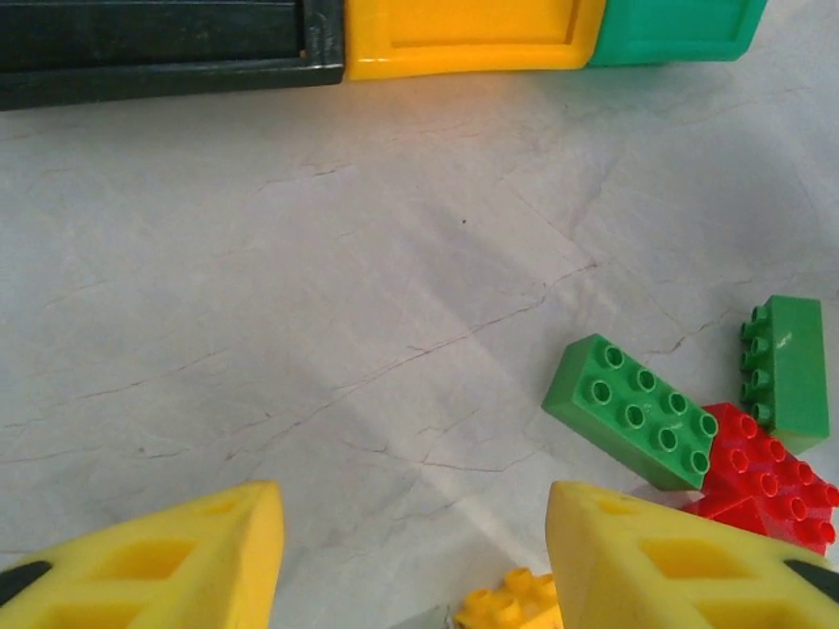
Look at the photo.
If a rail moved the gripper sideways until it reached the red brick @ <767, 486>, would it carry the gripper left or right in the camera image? right
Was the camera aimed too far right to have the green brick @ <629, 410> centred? no
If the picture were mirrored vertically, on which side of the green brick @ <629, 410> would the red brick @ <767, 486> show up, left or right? right
